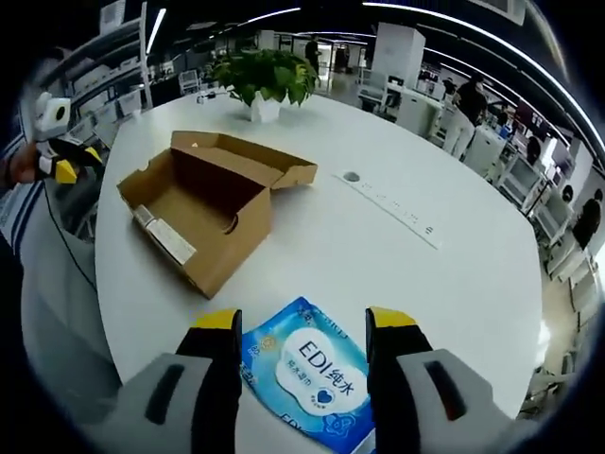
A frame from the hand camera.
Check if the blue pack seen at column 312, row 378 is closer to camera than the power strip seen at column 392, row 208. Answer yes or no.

Yes

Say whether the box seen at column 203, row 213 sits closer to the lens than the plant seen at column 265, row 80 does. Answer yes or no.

Yes

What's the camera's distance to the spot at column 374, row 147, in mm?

It's roughly 579 mm from the lens.

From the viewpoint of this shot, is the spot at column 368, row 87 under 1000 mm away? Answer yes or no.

No

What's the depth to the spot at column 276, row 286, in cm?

Roughly 26.5 cm.

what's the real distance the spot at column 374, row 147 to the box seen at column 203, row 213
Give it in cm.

roughly 53.0 cm

